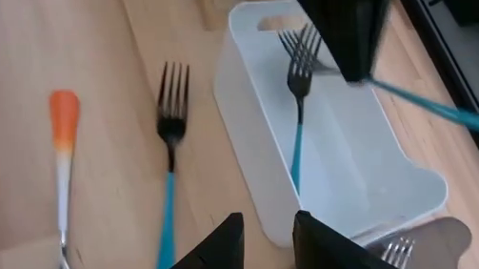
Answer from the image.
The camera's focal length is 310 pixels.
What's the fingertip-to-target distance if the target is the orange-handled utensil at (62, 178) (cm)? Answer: 18.7 centimetres
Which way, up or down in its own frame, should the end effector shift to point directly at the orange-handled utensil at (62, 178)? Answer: down
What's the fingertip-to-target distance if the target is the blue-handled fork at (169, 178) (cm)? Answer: 16.2 centimetres
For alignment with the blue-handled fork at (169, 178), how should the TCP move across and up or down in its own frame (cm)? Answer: left 7.1 centimetres / down 4.0 centimetres
